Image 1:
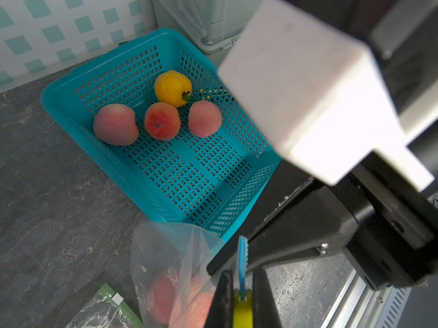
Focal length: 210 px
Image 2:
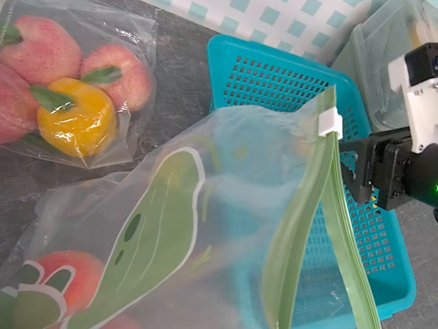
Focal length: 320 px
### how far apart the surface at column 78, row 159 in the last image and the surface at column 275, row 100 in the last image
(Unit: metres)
0.290

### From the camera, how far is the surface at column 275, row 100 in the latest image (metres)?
0.509

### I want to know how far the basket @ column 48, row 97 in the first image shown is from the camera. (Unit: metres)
0.351

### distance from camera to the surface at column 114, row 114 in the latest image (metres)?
0.378

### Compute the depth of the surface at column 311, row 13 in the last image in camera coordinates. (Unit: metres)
0.603

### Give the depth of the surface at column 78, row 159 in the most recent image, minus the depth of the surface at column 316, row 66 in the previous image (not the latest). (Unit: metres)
0.331

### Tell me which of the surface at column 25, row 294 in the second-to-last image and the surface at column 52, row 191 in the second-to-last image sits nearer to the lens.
surface at column 25, row 294 in the second-to-last image

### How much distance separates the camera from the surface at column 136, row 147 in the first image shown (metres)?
0.450

